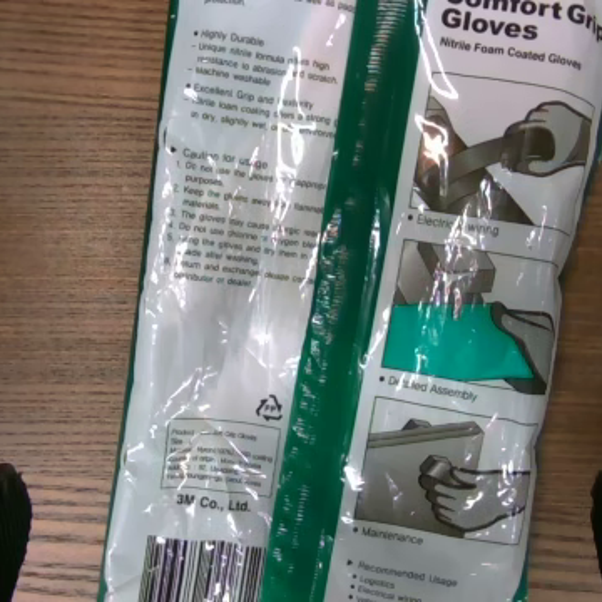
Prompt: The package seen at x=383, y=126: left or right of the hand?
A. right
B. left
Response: A

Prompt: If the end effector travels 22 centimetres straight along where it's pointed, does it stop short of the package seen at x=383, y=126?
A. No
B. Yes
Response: A

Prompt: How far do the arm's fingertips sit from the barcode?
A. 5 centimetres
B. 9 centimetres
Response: B

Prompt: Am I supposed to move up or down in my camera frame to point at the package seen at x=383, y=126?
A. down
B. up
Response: B

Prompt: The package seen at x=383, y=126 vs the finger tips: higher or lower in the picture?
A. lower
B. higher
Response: B

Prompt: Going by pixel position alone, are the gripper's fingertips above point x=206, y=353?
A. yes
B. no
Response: B

